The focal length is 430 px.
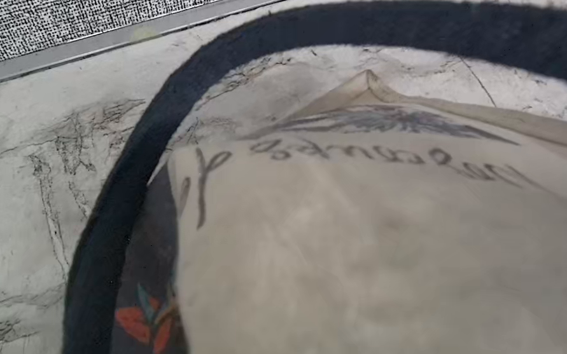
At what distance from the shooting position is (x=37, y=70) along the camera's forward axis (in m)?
0.361

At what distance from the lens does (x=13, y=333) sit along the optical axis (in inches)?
11.10

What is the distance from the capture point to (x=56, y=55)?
1.215 ft

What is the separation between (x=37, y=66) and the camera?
36.4 centimetres

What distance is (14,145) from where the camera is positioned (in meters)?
0.328

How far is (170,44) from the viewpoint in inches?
15.24
